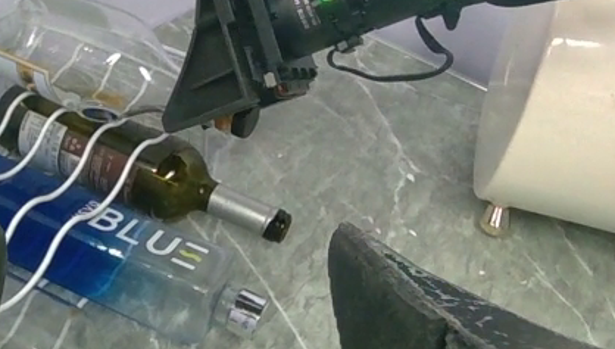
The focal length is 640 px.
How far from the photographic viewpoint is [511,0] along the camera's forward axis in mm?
364

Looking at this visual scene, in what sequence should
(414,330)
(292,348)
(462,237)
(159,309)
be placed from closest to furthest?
1. (414,330)
2. (159,309)
3. (292,348)
4. (462,237)

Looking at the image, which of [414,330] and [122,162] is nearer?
[414,330]

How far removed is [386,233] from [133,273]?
0.831 ft

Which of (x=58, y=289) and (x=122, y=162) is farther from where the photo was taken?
(x=122, y=162)

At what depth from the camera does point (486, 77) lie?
0.836m

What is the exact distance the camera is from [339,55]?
0.817 meters

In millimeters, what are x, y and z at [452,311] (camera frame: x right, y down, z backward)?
(20, 20, -98)

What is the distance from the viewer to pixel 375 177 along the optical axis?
0.666 meters

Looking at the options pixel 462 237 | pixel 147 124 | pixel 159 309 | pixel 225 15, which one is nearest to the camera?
pixel 225 15

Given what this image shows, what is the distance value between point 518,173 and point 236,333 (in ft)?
0.864

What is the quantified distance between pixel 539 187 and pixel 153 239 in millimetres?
316

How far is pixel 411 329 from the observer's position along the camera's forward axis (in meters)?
0.099

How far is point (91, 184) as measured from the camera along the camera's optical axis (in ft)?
1.728

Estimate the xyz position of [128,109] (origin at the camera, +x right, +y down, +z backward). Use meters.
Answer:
(-0.150, -0.054, -0.515)

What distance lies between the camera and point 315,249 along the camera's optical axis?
58.6 centimetres

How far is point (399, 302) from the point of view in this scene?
104 millimetres

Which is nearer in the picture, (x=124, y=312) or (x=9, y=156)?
(x=124, y=312)

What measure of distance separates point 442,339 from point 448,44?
801 millimetres

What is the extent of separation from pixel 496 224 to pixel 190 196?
0.929 ft

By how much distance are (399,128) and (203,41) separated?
0.352m

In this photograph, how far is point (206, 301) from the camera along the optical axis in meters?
0.447

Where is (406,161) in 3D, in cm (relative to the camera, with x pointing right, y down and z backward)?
(9.9, -1.4, -69.0)
